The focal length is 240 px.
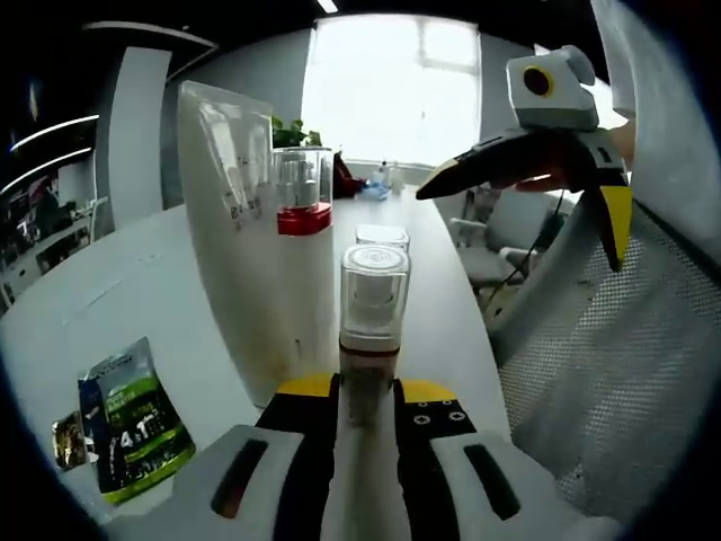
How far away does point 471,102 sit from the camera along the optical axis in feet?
5.712

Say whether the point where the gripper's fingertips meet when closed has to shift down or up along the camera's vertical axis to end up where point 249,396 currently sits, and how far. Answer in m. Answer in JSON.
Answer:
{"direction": "down", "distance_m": 0.022}

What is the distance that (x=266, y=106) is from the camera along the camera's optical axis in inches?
3.24

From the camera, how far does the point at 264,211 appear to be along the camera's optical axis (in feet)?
0.296

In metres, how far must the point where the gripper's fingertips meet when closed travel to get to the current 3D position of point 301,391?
0.040

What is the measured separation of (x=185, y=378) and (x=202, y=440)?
0.066 m

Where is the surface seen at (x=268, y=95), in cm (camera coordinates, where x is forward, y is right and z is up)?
(191.3, -105.1, 190.1)

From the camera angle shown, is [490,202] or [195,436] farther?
[490,202]

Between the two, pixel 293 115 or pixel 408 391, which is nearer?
pixel 408 391

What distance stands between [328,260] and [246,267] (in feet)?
0.238

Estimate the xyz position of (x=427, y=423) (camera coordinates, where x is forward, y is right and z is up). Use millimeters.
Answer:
(68, 21, -52)

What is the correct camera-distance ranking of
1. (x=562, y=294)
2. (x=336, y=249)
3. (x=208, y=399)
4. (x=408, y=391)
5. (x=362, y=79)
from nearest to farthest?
1. (x=408, y=391)
2. (x=208, y=399)
3. (x=562, y=294)
4. (x=336, y=249)
5. (x=362, y=79)

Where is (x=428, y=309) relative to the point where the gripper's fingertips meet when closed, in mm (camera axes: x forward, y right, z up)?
(148, 77, 5)

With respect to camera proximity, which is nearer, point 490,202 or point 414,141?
point 490,202

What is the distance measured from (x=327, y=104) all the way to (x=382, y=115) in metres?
0.581

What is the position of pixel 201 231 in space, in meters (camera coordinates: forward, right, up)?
(0.061, -0.051, 0.012)

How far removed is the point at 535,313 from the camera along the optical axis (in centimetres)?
18.7

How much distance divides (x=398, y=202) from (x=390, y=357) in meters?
0.895

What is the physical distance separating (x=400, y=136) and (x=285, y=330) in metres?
2.381

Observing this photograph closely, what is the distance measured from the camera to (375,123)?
202.2cm

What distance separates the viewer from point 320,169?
5.06 inches

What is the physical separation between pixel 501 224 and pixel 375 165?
1344 millimetres

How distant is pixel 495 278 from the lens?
3.927ft

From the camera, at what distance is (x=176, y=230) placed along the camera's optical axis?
0.516 metres

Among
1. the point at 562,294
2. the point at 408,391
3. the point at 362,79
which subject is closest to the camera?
the point at 408,391

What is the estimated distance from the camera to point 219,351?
18.4cm

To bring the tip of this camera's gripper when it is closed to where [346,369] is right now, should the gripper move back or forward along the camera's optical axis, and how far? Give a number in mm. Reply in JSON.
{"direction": "back", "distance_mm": 22}
